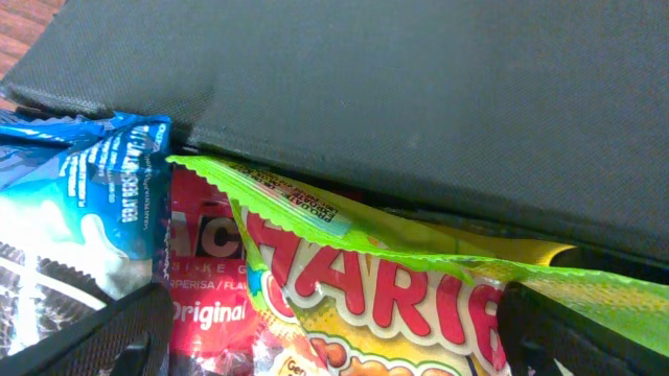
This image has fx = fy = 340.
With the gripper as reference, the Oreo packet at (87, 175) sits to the left.
